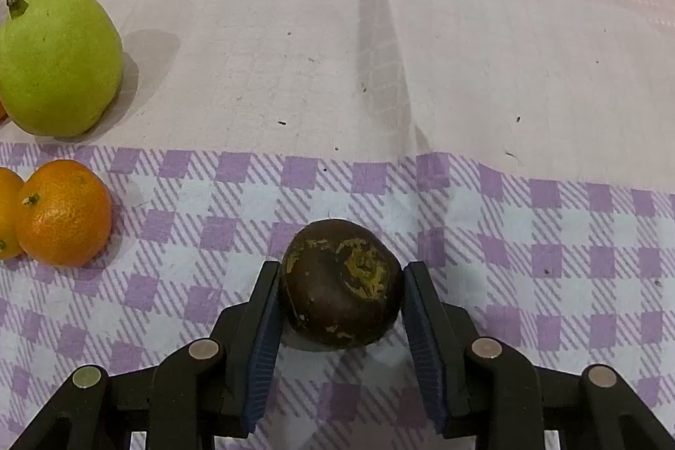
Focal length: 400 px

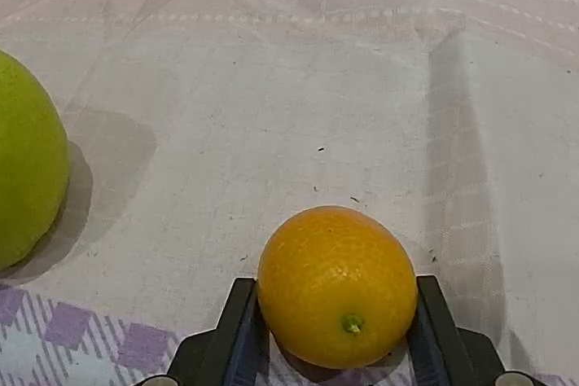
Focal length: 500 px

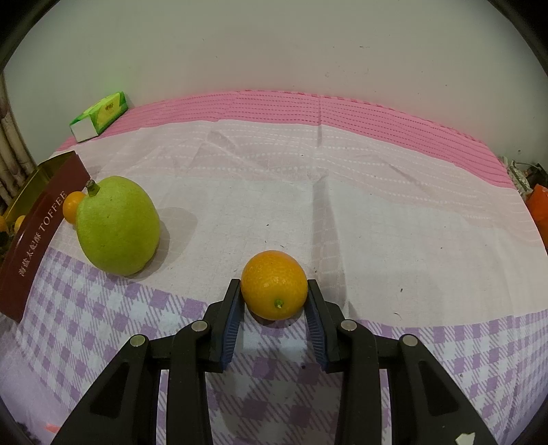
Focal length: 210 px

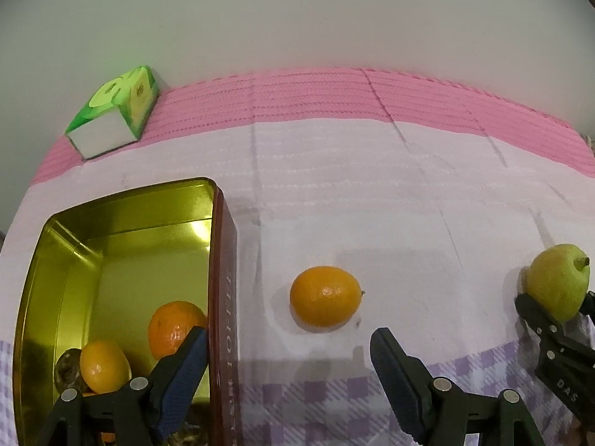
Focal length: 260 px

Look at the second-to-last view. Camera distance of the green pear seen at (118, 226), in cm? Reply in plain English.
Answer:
I'd say 9.8 cm.
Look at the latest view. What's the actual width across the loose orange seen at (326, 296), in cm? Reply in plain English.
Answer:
It measures about 4.0 cm.
